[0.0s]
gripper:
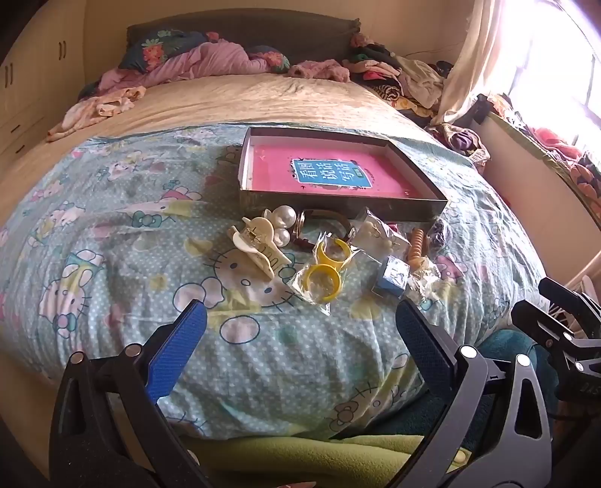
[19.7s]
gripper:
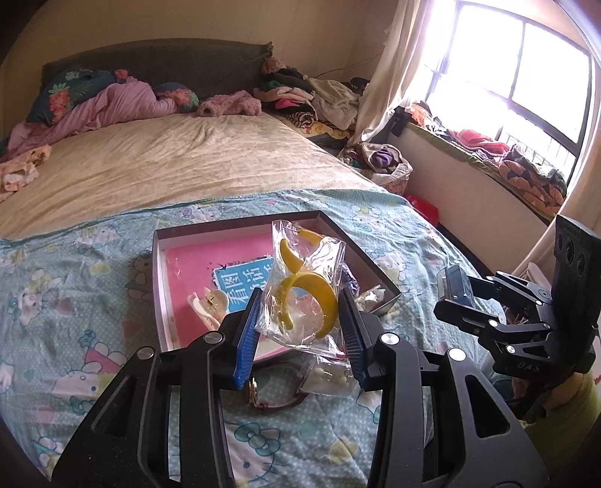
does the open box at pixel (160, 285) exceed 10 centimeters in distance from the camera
yes
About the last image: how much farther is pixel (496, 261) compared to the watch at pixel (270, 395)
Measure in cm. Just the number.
104.9
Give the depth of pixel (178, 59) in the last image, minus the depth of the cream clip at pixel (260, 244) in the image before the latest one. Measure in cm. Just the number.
99.3
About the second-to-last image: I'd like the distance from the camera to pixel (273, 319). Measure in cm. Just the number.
19.9
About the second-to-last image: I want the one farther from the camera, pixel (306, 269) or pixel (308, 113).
pixel (308, 113)
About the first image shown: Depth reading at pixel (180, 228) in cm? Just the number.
24.2
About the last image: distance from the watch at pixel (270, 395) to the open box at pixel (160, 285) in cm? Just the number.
18.9
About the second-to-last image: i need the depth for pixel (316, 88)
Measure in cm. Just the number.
99.2
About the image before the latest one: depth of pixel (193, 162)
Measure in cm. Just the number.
34.4
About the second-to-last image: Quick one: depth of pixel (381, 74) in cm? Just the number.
132.5
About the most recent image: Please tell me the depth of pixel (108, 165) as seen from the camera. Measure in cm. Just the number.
49.8
